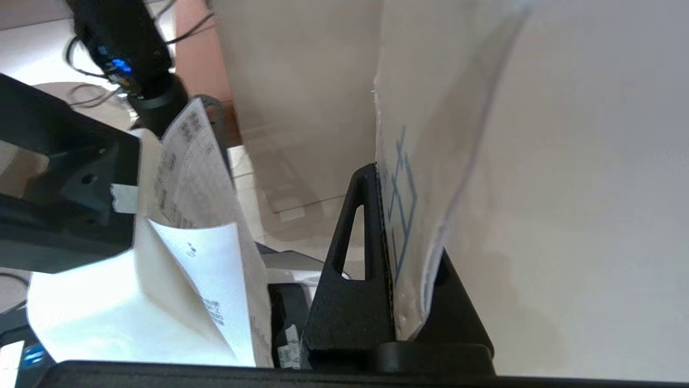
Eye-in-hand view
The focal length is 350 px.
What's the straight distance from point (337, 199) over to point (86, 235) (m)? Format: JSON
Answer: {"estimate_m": 0.844}
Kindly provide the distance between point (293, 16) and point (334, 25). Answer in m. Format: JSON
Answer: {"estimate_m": 0.076}
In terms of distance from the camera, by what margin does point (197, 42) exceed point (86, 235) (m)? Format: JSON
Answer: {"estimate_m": 0.660}
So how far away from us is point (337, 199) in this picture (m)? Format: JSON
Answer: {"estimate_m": 1.015}
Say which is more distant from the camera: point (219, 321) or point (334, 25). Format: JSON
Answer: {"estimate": "point (334, 25)"}
